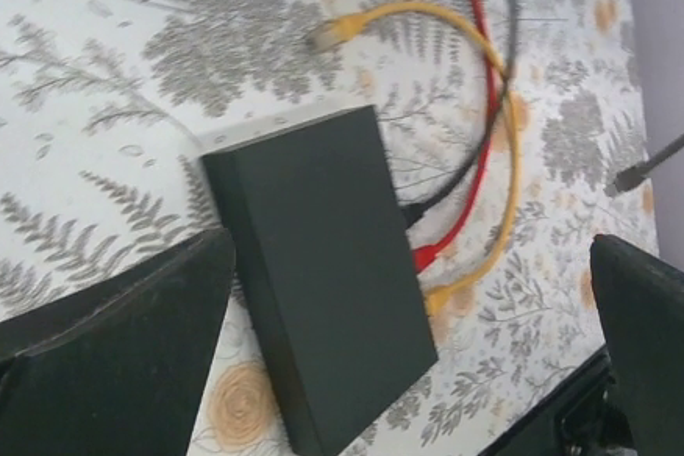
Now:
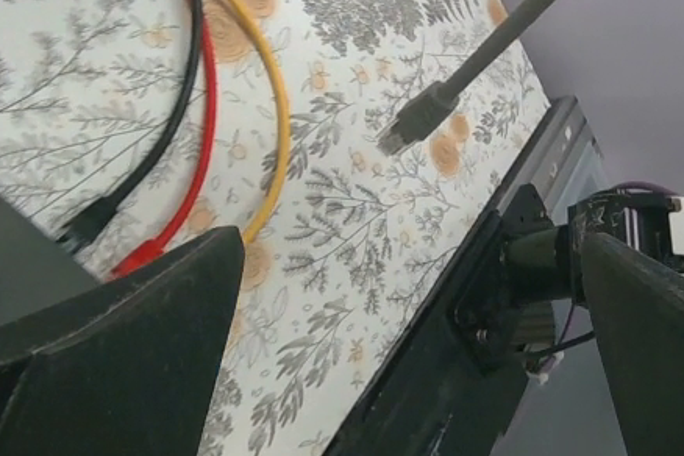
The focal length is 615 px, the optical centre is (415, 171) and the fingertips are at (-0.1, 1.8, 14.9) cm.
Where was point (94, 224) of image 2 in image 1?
[413, 217]
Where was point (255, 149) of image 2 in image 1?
[489, 217]
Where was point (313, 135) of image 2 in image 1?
[520, 227]
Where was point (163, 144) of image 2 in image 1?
[450, 186]
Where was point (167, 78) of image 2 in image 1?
[463, 144]
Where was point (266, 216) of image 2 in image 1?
[485, 270]
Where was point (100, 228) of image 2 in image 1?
[414, 222]
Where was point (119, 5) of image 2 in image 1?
[455, 84]
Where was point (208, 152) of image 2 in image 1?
[470, 207]
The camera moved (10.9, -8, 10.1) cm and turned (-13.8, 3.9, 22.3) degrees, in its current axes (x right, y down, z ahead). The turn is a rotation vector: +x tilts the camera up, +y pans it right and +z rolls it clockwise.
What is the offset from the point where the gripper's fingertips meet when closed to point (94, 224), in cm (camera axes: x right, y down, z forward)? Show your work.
Match in image 1: (413, 217)
Lens distortion: small
With the camera's turn undone = (413, 217) rotated by (13.8, -3.9, -22.3) degrees = (361, 77)
Parallax in x = 361 - 94 = 267 px
Pixels from centre = 361 - 415 = -54 px
Depth = (focal length * move right - pixels from centre * move ahead) / parallax = (615 * 10.9 - (-54) * 10.1) / 267 = (6703.5 - (-545.4)) / 267 = 7248.9 / 267 = 27.1 cm
Right of the camera ≈ -14.3 cm
Down from the camera ≈ 2.4 cm
Offset = (right, down, depth) - fingertips = (-14.3, 2.4, 27.1) - (-0.1, 1.8, 14.9) = (-14.2, 0.6, 12.2) cm
Is that point where the fingertips would close? no
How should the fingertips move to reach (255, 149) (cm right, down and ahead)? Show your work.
Match in image 1: (489, 217)
Lens distortion: small
With the camera's turn undone = (489, 217) rotated by (13.8, -3.9, -22.3) degrees = (432, 48)
Parallax in x = 432 - 255 = 177 px
Pixels from centre = 432 - 415 = 17 px
Depth = (focal length * move right - pixels from centre * move ahead) / parallax = (615 * 10.9 - 17 * 10.1) / 177 = (6703.5 - 171.7) / 177 = 6531.8 / 177 = 36.9 cm
Right of the camera = (x - centre x) * depth / focal length = (255 - 415) * 36.9 / 615 = -9.6 cm
Down from the camera = (y - centre y) * depth / focal length = (149 - 171) * 36.9 / 615 = -1.3 cm
Offset = (right, down, depth) - fingertips = (-9.6, -1.3, 36.9) - (-0.1, 1.8, 14.9) = (-9.5, -3.1, 22.0) cm
Is that point where the fingertips would close? no
